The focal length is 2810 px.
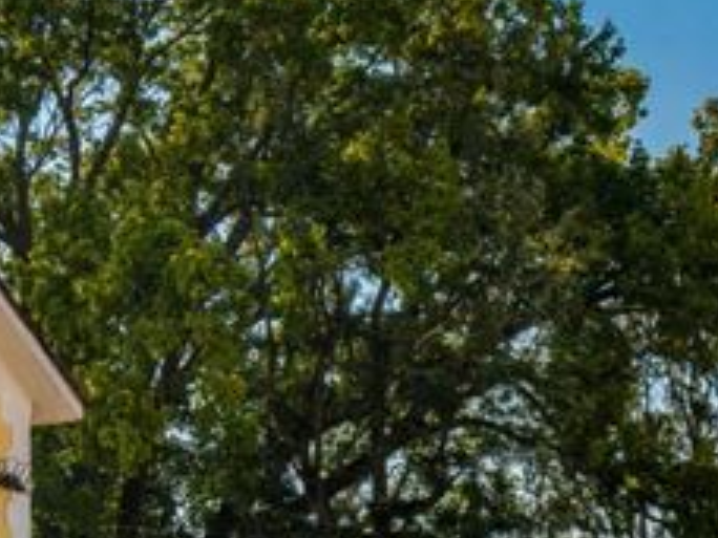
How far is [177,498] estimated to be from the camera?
109ft

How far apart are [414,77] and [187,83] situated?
2751 millimetres

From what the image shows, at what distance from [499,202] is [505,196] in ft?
0.37

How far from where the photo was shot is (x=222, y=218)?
1333 inches

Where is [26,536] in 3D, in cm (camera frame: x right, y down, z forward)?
(-250, 201, 2100)

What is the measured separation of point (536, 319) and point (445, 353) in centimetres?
120

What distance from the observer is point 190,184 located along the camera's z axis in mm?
33569

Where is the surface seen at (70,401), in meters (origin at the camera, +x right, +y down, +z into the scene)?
(-2.21, 1.01, 21.50)

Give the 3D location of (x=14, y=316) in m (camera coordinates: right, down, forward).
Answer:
(-2.53, 0.35, 20.61)

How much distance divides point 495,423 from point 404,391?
153cm

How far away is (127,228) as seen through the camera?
31.4 metres

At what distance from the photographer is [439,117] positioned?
34133 mm

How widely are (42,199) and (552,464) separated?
23.3 ft

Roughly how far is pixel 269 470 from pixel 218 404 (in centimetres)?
240

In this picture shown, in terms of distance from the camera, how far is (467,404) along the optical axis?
34916 mm

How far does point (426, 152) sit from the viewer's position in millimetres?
33069

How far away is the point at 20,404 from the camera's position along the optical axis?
69.0 feet

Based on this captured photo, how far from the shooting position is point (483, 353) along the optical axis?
33.8 meters
